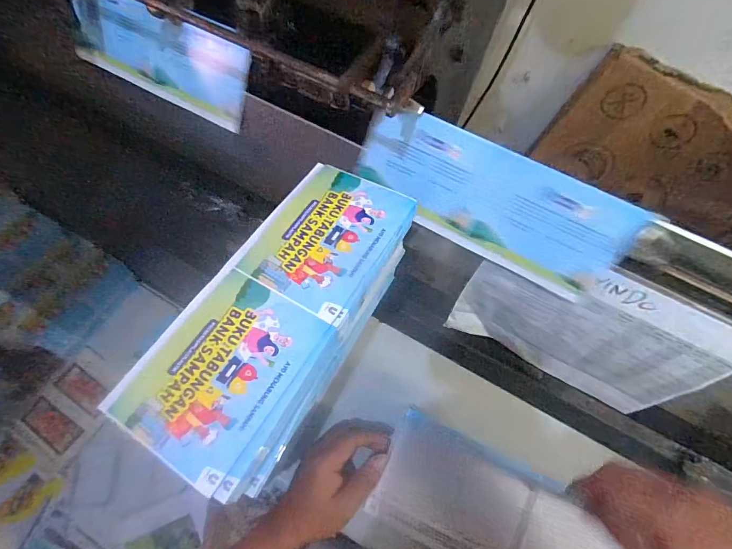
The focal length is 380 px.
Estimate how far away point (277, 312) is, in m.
0.315
